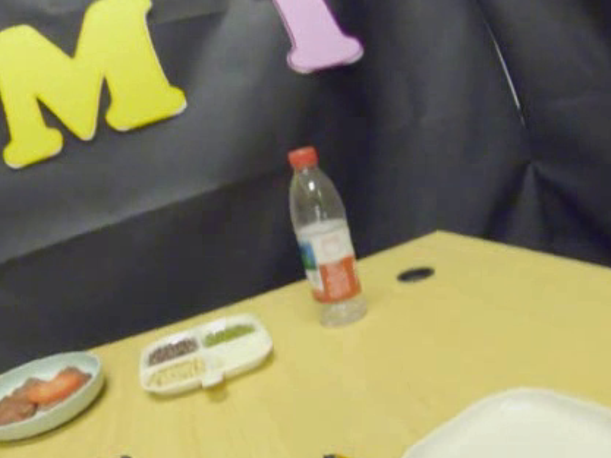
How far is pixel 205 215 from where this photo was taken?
0.839m

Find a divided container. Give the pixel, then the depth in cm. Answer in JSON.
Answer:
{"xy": [205, 354], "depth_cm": 53.9}

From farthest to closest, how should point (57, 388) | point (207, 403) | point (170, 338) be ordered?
point (170, 338)
point (57, 388)
point (207, 403)

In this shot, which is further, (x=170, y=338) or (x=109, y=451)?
(x=170, y=338)

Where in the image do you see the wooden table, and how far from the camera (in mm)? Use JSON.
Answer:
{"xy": [607, 334], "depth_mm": 368}

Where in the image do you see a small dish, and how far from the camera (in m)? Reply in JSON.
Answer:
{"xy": [34, 397], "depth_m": 0.472}

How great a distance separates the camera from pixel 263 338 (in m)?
0.554

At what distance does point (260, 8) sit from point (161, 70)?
250 mm

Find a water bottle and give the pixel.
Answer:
[326, 240]

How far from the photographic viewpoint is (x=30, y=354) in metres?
0.726

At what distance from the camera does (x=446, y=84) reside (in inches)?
37.74

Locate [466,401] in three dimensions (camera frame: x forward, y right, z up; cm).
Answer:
(34.6, 13.7, -15.8)

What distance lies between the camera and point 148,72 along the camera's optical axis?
0.796 m

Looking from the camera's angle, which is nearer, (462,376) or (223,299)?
(462,376)

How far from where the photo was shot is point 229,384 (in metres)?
0.473

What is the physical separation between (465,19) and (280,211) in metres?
0.658

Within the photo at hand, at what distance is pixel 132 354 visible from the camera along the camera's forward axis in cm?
59.4

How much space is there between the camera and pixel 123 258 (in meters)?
0.789

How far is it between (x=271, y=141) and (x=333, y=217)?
382mm

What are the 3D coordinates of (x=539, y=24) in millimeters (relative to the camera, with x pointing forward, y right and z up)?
(811, 510, 495)

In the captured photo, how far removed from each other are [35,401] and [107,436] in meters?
0.150
